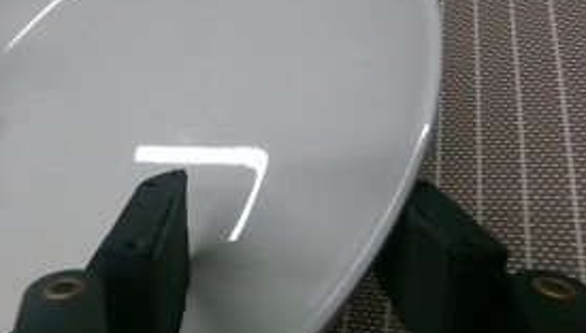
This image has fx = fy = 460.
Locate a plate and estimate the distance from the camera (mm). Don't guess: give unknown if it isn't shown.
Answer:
(165, 56), 141 mm
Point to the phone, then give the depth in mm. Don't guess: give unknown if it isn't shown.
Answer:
unknown
